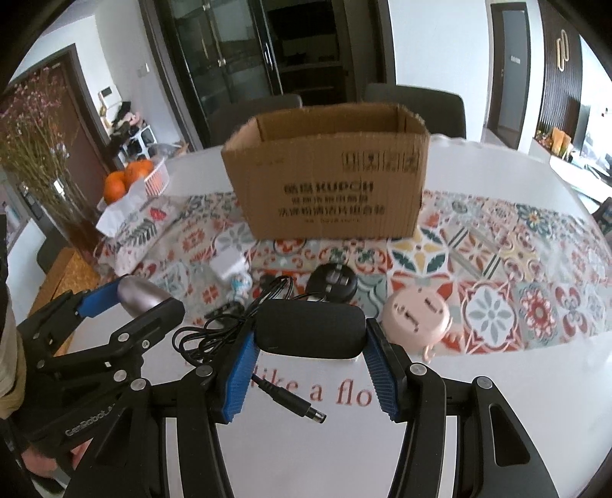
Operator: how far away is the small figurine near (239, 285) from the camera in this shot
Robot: 0.281 m
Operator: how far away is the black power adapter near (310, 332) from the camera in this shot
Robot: 0.099 m
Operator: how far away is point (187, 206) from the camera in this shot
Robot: 0.472 m
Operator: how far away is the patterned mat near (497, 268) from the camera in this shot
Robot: 0.254 m
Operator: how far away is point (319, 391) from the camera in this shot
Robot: 0.211 m
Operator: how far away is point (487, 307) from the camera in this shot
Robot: 0.226 m
